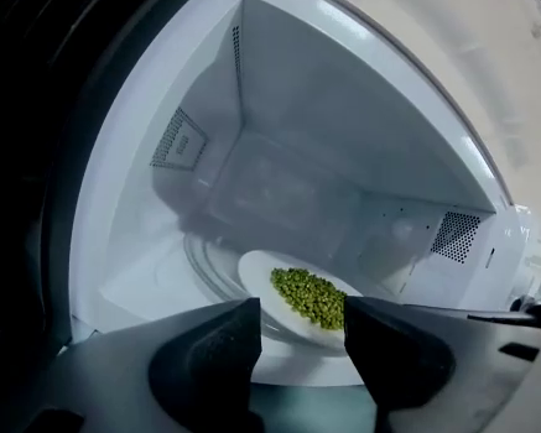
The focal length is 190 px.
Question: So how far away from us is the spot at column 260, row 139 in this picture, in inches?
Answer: 12.8 in.

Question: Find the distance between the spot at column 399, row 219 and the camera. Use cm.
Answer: 24.7 cm.

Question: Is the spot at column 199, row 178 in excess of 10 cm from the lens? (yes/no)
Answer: Yes.

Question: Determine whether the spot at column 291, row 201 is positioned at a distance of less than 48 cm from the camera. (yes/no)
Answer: Yes.

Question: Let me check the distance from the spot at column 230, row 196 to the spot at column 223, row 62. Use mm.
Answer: 254 mm.

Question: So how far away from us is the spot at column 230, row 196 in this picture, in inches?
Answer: 13.7 in.

